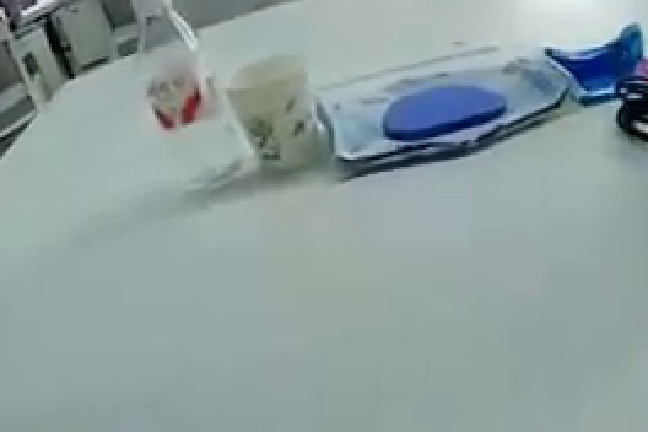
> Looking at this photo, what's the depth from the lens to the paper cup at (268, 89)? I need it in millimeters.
367
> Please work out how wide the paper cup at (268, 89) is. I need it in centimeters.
5.7
